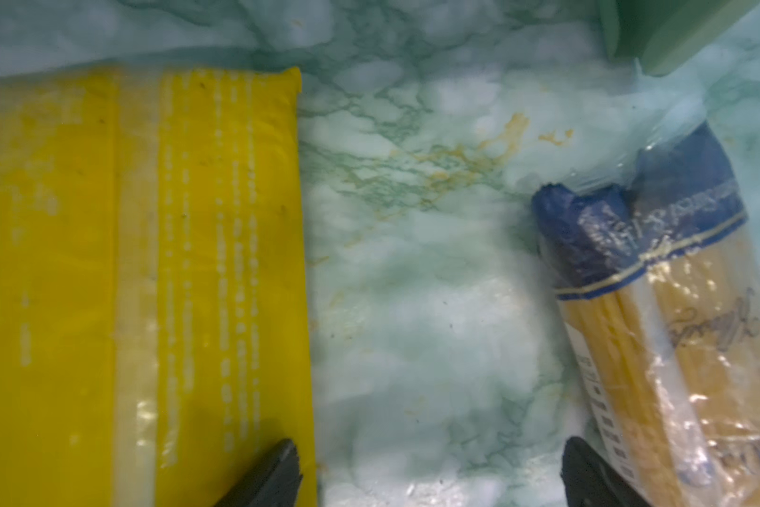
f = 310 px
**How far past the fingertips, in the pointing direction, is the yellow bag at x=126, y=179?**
2.0 centimeters

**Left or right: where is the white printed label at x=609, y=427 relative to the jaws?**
Right

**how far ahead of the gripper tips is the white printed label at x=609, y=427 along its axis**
0.8 centimeters

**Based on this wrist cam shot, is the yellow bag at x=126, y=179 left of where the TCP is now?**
Yes

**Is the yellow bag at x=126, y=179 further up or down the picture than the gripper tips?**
Up

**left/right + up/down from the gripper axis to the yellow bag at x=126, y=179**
7.5 centimeters to the left / 7.2 centimeters up

